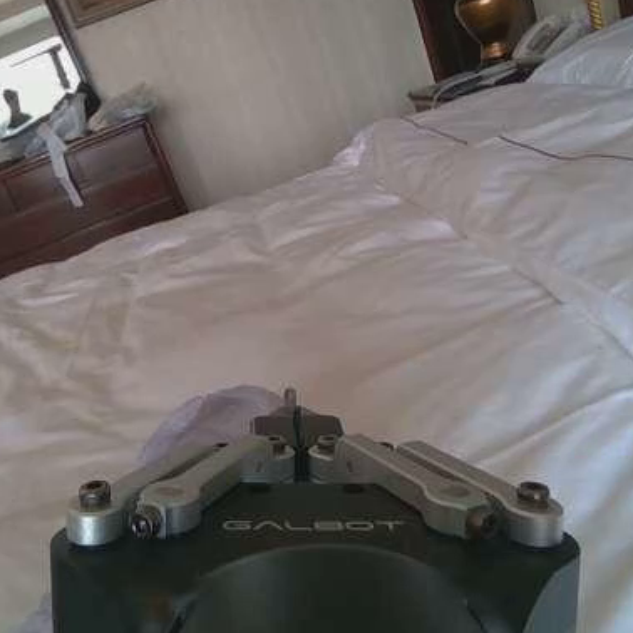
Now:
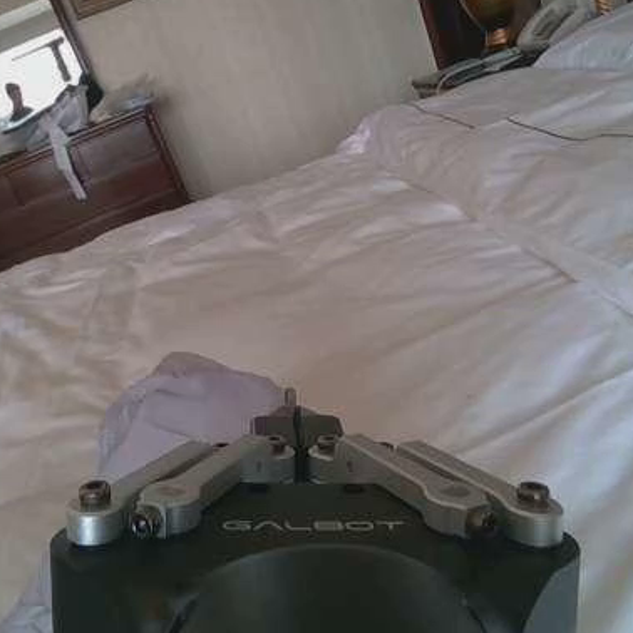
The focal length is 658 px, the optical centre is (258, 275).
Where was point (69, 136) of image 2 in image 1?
[66, 144]
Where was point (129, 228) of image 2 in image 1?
[125, 239]
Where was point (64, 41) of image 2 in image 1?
[63, 48]
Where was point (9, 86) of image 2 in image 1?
[7, 93]
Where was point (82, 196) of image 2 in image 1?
[79, 204]
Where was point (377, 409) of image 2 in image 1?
[365, 429]
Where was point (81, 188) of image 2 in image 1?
[78, 196]
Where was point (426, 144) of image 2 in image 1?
[419, 160]
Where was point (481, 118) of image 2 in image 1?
[474, 134]
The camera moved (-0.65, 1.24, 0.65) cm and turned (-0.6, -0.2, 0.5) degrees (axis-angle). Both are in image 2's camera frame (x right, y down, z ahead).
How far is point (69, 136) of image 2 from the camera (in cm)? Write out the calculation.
Match in image 1: (66, 144)
Lens distortion: small
Without the rotation = (66, 144) rotated by (0.6, 0.2, -0.5) degrees = (67, 139)
Disparity in y = 139 - 136 = 3 px, too small to triangulate
Depth ~ 315.9 cm
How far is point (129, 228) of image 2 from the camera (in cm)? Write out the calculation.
Match in image 1: (125, 239)
Lens distortion: small
Without the rotation = (125, 239) rotated by (0.6, 0.2, -0.5) degrees = (127, 233)
Disparity in y = 233 - 228 = 5 px, too small to triangulate
Depth ~ 178.6 cm
